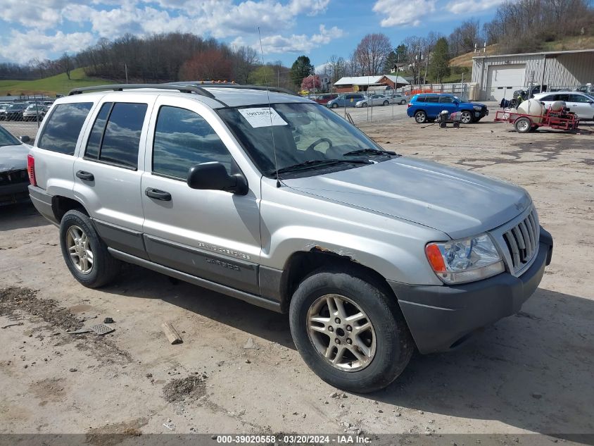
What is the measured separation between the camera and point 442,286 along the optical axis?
2695 millimetres

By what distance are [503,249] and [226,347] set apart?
2.15 m

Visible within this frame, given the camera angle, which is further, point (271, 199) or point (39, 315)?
point (39, 315)

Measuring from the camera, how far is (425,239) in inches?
106

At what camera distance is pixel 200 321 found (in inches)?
168

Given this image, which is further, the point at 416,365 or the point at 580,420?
the point at 416,365

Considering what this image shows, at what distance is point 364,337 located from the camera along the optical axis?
3.10m

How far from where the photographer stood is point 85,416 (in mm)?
3003

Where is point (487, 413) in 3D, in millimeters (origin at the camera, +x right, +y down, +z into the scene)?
(1154, 1151, 2960)

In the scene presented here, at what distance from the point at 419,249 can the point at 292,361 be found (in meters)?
1.43

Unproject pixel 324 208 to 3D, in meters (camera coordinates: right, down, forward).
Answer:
(0.17, -0.09, 3.03)

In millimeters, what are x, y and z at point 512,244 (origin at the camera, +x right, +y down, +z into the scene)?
(1337, 131, 3028)

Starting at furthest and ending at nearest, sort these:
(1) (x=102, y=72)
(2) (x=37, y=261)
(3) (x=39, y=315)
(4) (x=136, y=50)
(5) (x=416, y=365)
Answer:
(1) (x=102, y=72) → (4) (x=136, y=50) → (2) (x=37, y=261) → (3) (x=39, y=315) → (5) (x=416, y=365)

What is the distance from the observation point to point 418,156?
15.1m

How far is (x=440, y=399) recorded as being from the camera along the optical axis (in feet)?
10.2

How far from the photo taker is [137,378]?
340 centimetres

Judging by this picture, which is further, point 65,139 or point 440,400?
point 65,139

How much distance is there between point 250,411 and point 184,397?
1.54 feet

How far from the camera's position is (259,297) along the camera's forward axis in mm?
3508

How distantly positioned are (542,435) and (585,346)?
1.24 metres

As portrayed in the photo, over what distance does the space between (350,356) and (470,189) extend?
142cm

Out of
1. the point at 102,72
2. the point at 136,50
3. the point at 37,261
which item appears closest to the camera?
the point at 37,261

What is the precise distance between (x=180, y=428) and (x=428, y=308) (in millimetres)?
1605
